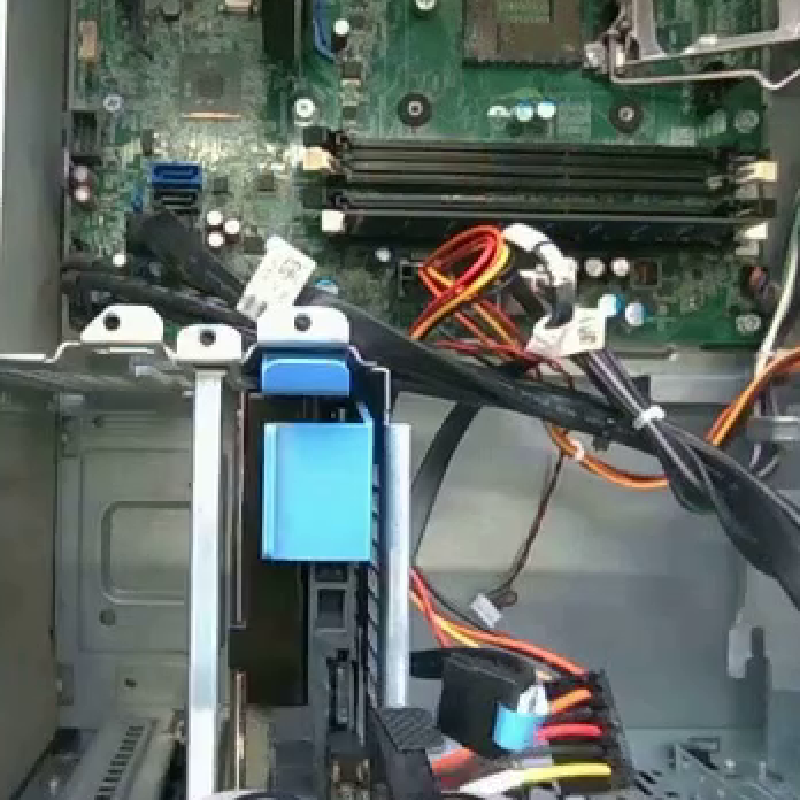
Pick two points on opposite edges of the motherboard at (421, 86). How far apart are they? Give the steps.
Real size ≈ 24.2 cm
Edges: (74, 79), (764, 94)
Apparent size = √((764 - 74)² + (94 - 79)²) = 690 px
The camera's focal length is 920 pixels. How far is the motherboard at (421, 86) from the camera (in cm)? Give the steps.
Depth = focal length × real size / apparent size = 920 × 24.2 / 690 = 32.3 cm
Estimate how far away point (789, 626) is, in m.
0.271
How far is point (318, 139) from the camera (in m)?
0.298
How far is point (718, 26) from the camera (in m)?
0.320
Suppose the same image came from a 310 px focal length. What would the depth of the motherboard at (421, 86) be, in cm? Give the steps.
Depth = focal length × real size / apparent size = 310 × 24.2 / 690 = 10.9 cm
